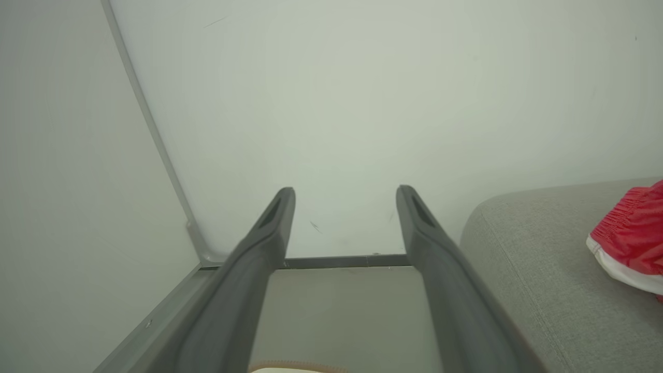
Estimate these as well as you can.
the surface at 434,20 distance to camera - 58.8 cm
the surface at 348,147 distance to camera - 75.8 cm
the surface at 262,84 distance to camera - 74.0 cm
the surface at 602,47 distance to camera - 53.2 cm
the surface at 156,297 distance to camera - 80.8 cm
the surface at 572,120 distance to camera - 60.5 cm
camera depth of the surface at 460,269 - 7.0 cm
